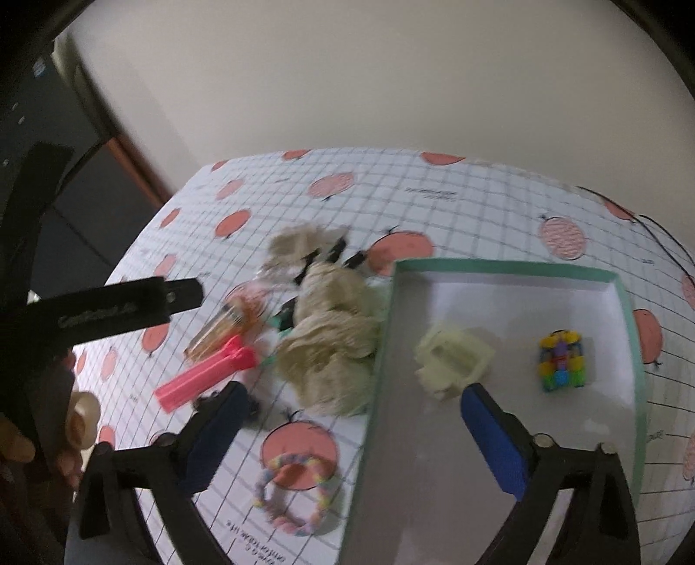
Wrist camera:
the spot at (195, 421) camera range	7.2 cm.
distance camera to the spot at (205, 213)	43.3 cm.
camera-to-spot at (340, 93) distance	34.7 cm.
distance camera to the spot at (457, 91)	26.5 cm.
